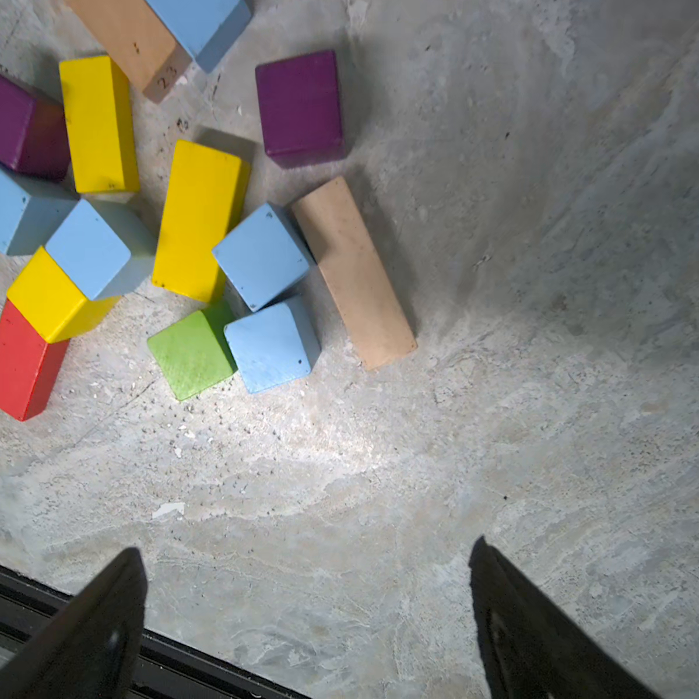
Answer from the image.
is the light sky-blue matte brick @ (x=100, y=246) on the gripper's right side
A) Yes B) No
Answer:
B) No
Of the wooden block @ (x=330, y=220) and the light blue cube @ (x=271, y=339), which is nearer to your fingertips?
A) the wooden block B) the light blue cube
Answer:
B) the light blue cube
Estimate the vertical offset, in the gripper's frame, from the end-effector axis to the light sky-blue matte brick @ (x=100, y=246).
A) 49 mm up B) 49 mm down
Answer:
A) 49 mm up
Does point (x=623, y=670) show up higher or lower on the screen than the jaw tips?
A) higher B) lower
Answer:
B) lower
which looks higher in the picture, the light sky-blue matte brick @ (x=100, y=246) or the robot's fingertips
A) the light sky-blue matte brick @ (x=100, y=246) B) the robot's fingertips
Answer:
A) the light sky-blue matte brick @ (x=100, y=246)
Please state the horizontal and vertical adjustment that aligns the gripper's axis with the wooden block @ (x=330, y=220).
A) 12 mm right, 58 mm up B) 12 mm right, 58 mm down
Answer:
A) 12 mm right, 58 mm up
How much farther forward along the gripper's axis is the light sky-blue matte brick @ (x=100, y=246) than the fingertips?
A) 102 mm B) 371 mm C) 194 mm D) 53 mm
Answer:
A) 102 mm
